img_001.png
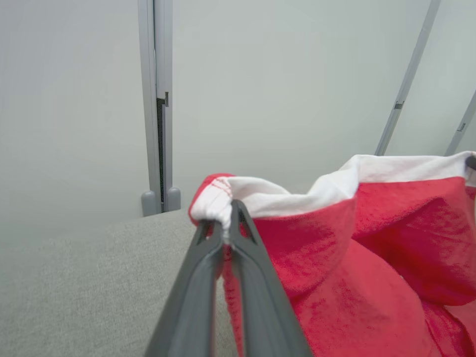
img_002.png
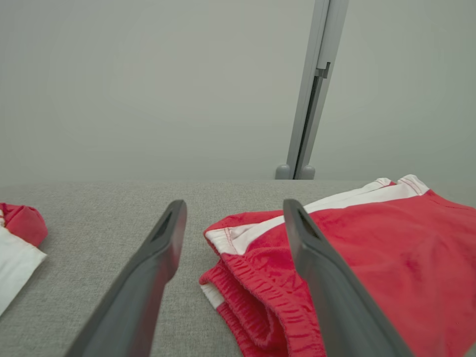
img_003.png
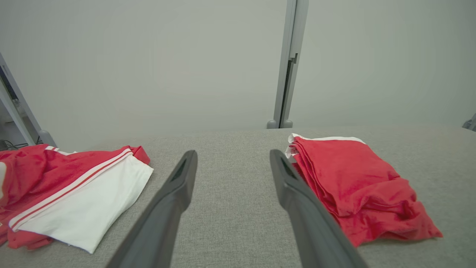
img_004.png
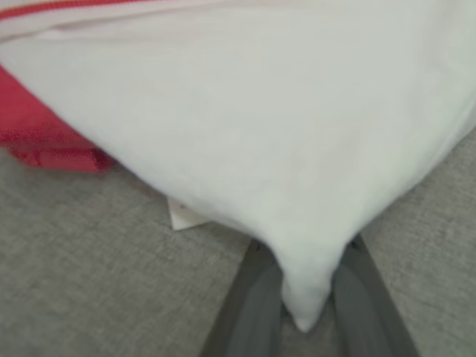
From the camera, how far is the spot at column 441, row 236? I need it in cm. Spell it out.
nine centimetres

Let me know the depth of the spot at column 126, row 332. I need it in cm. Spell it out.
eight centimetres

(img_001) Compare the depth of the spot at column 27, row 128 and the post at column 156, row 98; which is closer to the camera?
the spot at column 27, row 128

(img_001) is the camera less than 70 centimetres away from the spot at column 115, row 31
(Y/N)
Y

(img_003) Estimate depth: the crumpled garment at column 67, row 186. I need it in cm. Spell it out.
twenty-five centimetres

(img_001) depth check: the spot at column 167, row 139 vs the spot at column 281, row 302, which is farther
the spot at column 167, row 139

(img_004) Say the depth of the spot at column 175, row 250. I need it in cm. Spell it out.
nine centimetres

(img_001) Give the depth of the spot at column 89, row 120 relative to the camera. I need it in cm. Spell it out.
fifty-three centimetres

